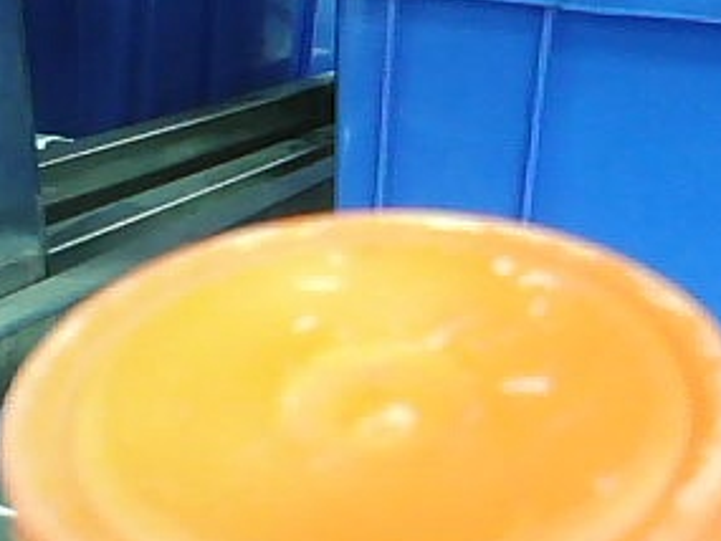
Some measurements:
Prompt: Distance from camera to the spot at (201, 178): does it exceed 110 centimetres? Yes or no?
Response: No.

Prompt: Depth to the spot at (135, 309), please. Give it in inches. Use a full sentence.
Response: The distance from the camera to the spot at (135, 309) is 3.5 inches.

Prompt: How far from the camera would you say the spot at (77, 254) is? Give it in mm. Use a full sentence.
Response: The distance between the lens and the spot at (77, 254) is 599 millimetres.

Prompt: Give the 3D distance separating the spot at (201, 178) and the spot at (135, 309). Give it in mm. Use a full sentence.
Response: The spot at (201, 178) and the spot at (135, 309) are 773 millimetres apart.

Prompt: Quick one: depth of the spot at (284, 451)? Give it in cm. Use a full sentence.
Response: The z-distance from the camera to the spot at (284, 451) is 7.4 centimetres.

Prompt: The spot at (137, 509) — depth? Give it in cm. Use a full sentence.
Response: From where the picture was taken, the spot at (137, 509) is about 7.1 centimetres away.

